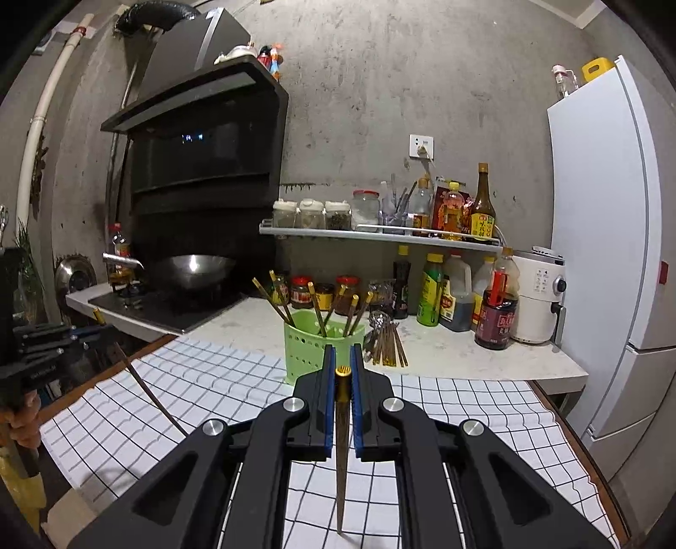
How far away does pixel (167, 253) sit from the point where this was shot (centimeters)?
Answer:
103.7 cm or so.
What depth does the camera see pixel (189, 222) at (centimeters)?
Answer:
I'd say 97.3 cm.
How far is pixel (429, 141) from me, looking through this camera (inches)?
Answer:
Approximately 30.5 in.
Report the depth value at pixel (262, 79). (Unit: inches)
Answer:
Maybe 24.2 in.
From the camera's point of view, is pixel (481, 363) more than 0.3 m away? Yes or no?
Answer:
Yes
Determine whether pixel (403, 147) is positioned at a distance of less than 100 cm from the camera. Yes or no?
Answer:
Yes
